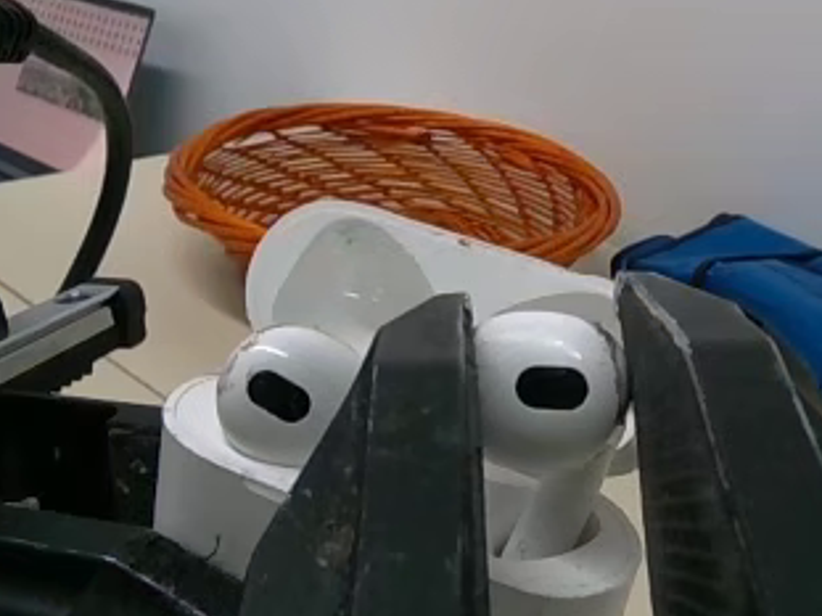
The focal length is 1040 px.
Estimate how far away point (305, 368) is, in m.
0.102
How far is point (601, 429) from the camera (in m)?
0.097
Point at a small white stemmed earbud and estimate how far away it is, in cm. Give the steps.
Pixel: (284, 384)
Edges: (249, 452), (310, 329)
Size in the image = √((310 - 249)² + (452 - 329)²) = 137 px
Actual size ≈ 1.3 cm
Distance = focal length · actual size / size in the image = 1040 · 1.3 / 137 = 9.9 cm
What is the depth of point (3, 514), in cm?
10.9
